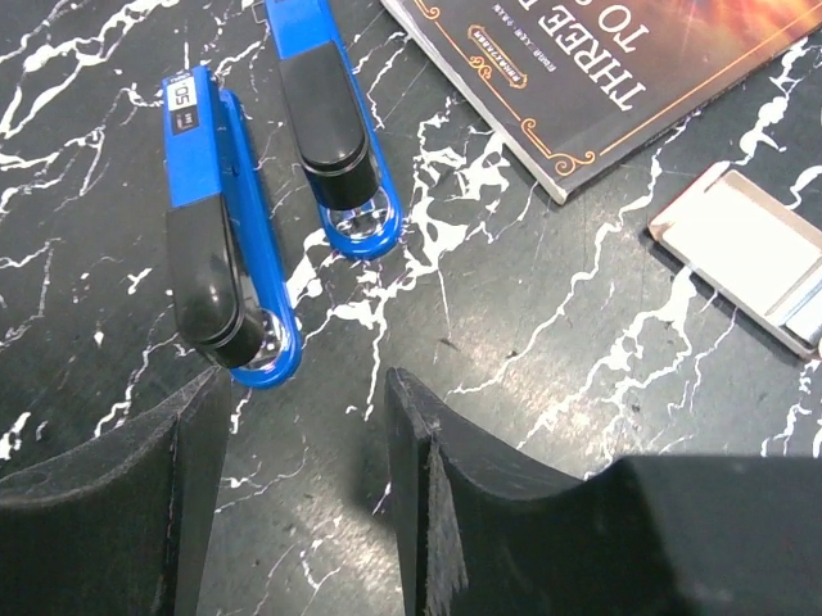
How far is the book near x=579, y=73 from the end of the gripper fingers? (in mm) 194
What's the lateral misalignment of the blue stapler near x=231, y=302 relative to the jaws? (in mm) 28 left
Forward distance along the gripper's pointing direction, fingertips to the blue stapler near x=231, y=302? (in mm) 50
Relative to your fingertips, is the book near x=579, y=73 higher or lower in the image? higher
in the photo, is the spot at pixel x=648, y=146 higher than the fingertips yes
